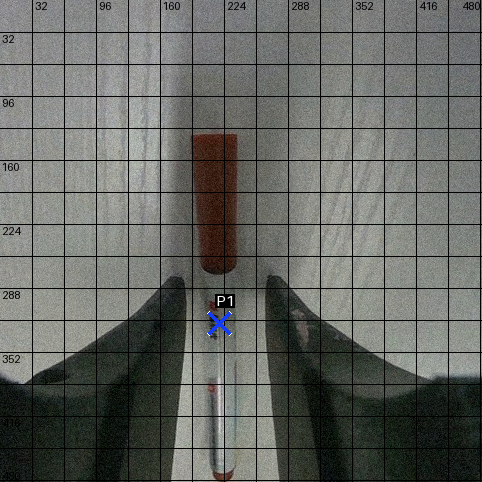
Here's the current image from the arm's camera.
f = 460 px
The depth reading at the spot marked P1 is 14.5 cm.
